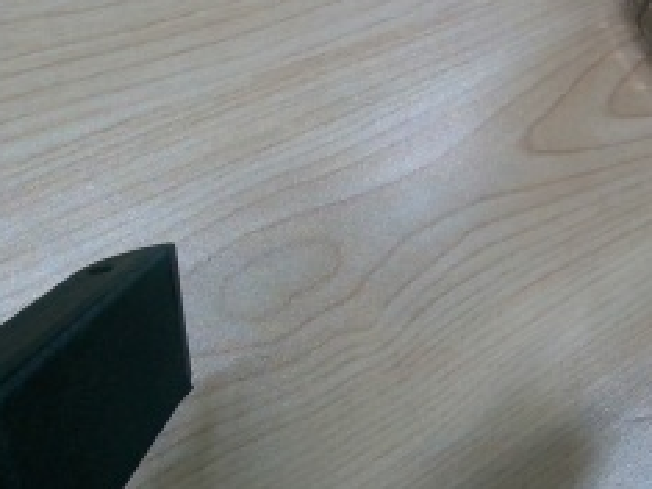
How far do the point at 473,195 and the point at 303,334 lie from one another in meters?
0.05

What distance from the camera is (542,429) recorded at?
0.354 ft

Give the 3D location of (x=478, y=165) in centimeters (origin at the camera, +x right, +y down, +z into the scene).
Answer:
(3.5, -1.8, 13.3)

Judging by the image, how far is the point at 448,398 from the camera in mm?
110

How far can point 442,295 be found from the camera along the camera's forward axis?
0.389 ft

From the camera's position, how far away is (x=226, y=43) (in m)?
0.14

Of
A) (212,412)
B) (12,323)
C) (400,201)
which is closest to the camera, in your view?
(12,323)

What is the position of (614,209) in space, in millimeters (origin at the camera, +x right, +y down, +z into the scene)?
(67, -8, 130)

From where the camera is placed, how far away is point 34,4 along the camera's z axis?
0.14 metres

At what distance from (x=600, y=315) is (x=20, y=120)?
124 mm

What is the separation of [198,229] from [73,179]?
0.03m

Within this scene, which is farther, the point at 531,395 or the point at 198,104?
the point at 198,104

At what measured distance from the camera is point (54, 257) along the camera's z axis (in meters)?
0.12

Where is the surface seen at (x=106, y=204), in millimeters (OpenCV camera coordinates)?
(-41, -8, 124)

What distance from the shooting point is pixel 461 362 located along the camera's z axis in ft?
0.37

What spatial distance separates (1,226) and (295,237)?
53 millimetres

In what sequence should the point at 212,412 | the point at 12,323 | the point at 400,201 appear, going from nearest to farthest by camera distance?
the point at 12,323 < the point at 212,412 < the point at 400,201

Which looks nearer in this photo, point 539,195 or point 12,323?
point 12,323

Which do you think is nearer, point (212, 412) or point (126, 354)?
point (126, 354)

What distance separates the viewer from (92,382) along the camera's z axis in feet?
0.23

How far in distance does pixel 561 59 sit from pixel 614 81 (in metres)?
0.01

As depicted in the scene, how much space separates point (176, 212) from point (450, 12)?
8.7 cm

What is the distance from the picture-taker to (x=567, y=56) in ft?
0.49
